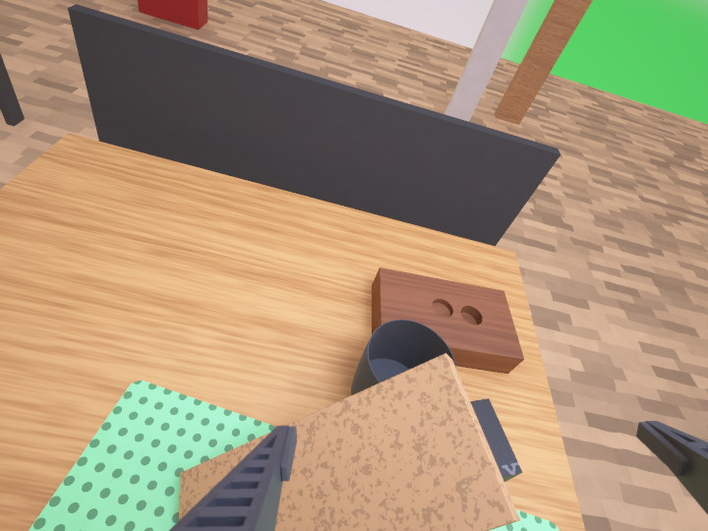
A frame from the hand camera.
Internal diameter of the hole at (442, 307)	2.8 cm
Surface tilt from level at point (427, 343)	89°
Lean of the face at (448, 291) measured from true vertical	90°
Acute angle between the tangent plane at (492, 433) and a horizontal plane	0°
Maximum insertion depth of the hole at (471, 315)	1.5 cm
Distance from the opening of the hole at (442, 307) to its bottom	0.8 cm
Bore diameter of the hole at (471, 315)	2.9 cm
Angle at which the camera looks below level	46°
